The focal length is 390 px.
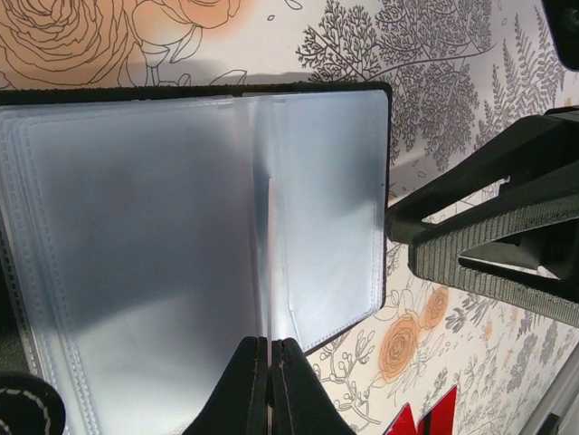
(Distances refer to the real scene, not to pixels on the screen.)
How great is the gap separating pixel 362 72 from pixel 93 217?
117 mm

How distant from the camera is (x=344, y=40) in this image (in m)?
0.15

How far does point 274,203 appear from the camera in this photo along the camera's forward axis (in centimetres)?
13.1

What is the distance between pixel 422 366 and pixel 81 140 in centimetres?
23.9

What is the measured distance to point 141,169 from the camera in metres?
0.10

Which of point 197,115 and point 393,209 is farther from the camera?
point 393,209

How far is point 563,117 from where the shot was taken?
164 millimetres

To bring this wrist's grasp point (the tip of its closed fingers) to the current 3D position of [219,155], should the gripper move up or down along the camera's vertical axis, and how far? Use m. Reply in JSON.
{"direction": "up", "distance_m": 0.052}

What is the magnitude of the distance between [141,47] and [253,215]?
0.06m

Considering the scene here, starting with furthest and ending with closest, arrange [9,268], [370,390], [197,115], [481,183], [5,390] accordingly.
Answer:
1. [370,390]
2. [481,183]
3. [197,115]
4. [9,268]
5. [5,390]

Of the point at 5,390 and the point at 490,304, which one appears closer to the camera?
the point at 5,390

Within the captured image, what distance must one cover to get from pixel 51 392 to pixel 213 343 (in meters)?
0.06

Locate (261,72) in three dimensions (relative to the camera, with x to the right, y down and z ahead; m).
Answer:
(-0.009, -0.046, 0.125)

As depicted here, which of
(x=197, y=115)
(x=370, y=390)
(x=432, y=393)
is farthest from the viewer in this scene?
(x=432, y=393)

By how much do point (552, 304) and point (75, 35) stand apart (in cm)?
16.9

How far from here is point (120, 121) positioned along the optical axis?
93 millimetres

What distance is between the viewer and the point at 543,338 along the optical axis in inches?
17.69

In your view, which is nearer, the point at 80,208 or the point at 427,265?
the point at 80,208

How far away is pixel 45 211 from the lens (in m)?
0.09

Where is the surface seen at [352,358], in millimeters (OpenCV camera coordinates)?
(31, 69, 195)

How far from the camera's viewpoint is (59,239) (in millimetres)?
87

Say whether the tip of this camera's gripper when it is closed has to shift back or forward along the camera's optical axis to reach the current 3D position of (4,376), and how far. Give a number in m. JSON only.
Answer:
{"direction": "back", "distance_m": 0.034}

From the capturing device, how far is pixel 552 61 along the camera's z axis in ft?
0.98

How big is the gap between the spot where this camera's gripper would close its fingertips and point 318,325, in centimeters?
6.5

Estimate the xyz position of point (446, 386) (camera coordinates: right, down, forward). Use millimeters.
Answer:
(112, 121, 286)

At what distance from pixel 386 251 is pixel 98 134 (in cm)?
14.6

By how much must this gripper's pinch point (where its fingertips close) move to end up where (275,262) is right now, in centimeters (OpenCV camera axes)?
(0.0, -1.9, 4.0)
